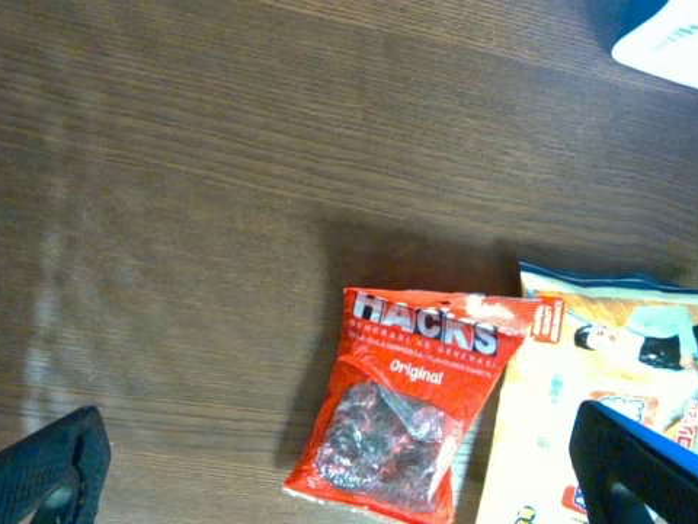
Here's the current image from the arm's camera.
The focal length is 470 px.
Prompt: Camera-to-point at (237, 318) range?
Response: 11.6in

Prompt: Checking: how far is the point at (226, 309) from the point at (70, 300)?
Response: 3.7in

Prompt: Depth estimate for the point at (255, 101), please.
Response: 10.9in

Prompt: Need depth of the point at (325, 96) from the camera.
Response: 11.1in

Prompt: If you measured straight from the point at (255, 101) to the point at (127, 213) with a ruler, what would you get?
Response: 4.0in

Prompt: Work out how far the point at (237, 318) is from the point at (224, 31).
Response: 6.7in

